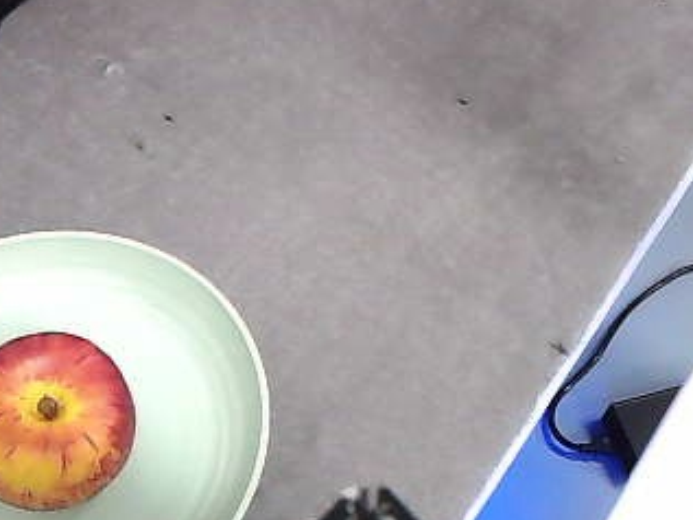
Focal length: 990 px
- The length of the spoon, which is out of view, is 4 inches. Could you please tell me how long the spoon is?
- 4 inches
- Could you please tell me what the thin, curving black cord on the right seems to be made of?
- Rubber or plastic
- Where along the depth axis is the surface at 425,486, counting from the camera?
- 453 millimeters
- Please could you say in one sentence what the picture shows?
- The picture shows a red and yellow apple in a pale green dish on a grey surface, with a black cable and a dark boxy object in a blue and white area to the right.
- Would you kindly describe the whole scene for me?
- A red and yellow apple sits in a pale green round dish at the lower left, on a plain grey surface with a few small dark specks. On the right, there is a blue and white area with a black cable leading to a dark boxy object. The tip of a dark gripper is just visible at the bottom edge.
